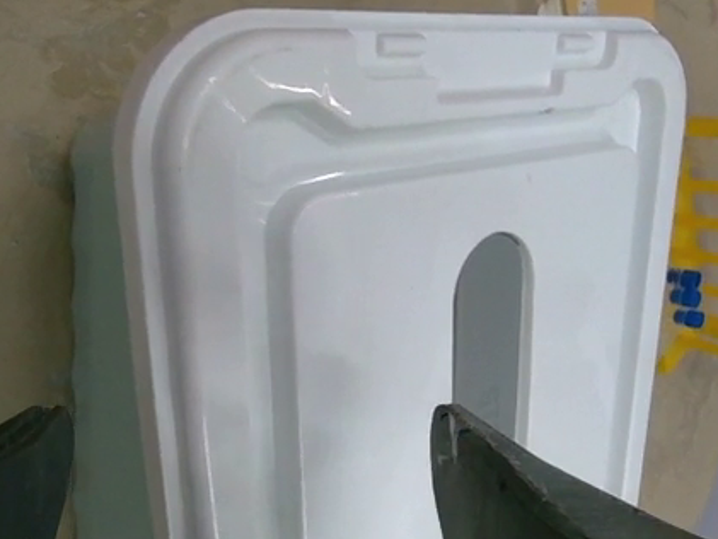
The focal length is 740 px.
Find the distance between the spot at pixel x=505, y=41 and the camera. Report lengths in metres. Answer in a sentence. In this image, the depth of the spot at pixel x=505, y=41 is roughly 0.209 metres.
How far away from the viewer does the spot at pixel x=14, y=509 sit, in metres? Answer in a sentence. The camera sees the spot at pixel x=14, y=509 at a depth of 0.109 metres.
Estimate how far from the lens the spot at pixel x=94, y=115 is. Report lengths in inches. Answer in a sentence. Measured from the camera, the spot at pixel x=94, y=115 is 11.5 inches away.
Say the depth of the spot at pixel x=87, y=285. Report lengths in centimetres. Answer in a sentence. Measured from the camera, the spot at pixel x=87, y=285 is 29.4 centimetres away.
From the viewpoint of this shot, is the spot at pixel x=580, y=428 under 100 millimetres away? No.
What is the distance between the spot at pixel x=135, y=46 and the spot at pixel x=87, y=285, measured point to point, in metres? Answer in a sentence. The Euclidean distance from the spot at pixel x=135, y=46 to the spot at pixel x=87, y=285 measures 0.101 metres.
